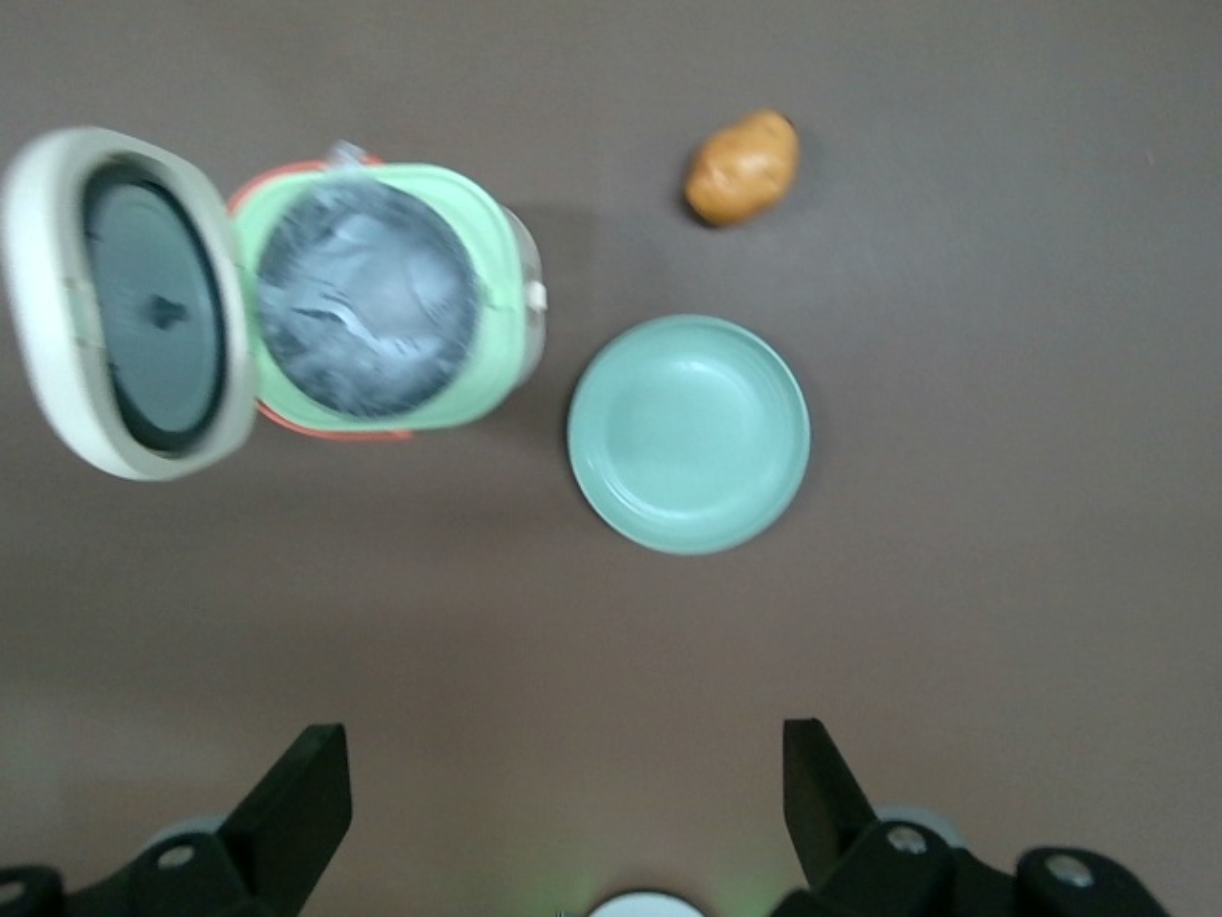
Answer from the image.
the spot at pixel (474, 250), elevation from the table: 7.2 inches
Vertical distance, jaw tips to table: 19.2 inches
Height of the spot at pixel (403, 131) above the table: 0.0 inches
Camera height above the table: 24.7 inches
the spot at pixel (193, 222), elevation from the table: 10.6 inches
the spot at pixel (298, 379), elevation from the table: 7.5 inches
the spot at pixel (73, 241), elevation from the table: 13.7 inches
